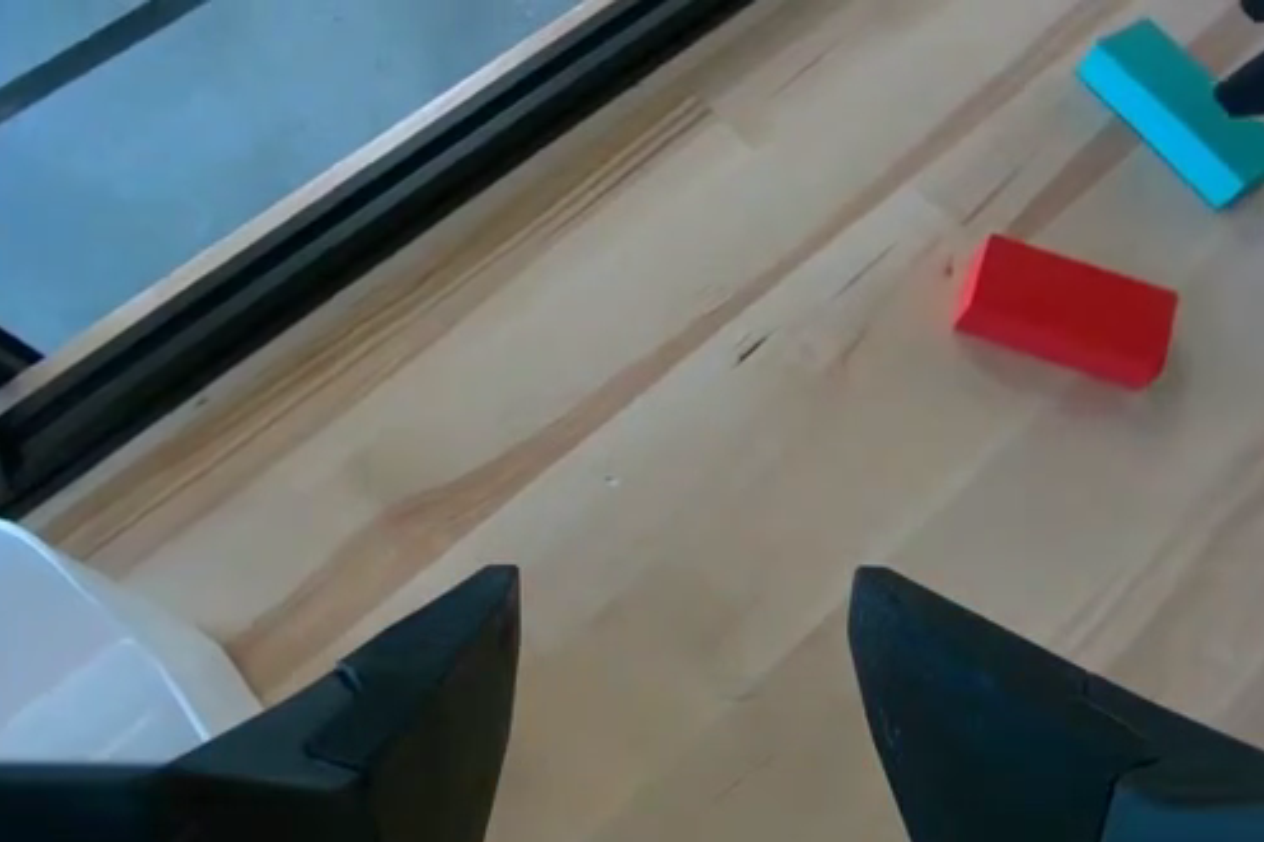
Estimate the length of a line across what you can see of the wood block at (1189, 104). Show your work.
Actual size ≈ 2.9 cm
Edges: (1151, 144), (1211, 82)
Apparent size = sqrt((1211 - 1151)^2 + (144 - 82)^2) = 86 px
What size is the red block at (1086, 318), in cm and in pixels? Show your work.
Actual size ≈ 6.3 cm
Edges: (968, 280), (1169, 345)
Apparent size = sqrt((1169 - 968)^2 + (345 - 280)^2) = 211 px
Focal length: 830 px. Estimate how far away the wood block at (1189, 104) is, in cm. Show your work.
Distance = focal length * actual size / apparent size = 830 * 2.9 / 86 = 28.0 cm
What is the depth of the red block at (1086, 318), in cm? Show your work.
Distance = focal length * actual size / apparent size = 830 * 6.3 / 211 = 24.8 cm
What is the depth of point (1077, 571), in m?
0.240
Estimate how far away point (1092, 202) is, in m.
0.284
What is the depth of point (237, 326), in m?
0.263
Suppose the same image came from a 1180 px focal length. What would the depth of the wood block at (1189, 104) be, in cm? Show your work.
Distance = focal length * actual size / apparent size = 1180 * 2.9 / 86 = 39.8 cm
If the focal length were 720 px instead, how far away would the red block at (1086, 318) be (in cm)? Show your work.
Distance = focal length * actual size / apparent size = 720 * 6.3 / 211 = 21.5 cm
